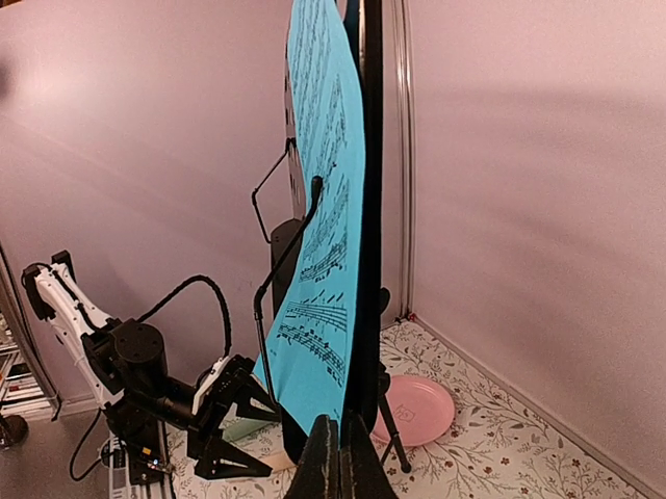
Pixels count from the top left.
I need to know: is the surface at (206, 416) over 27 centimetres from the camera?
yes
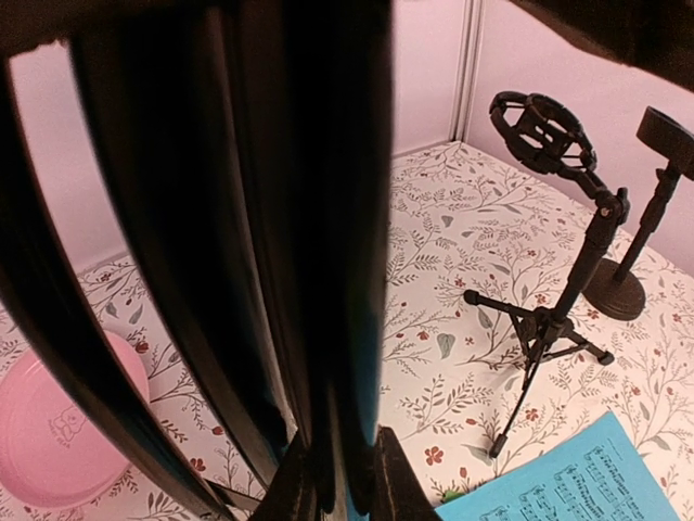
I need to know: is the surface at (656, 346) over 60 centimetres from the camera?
no
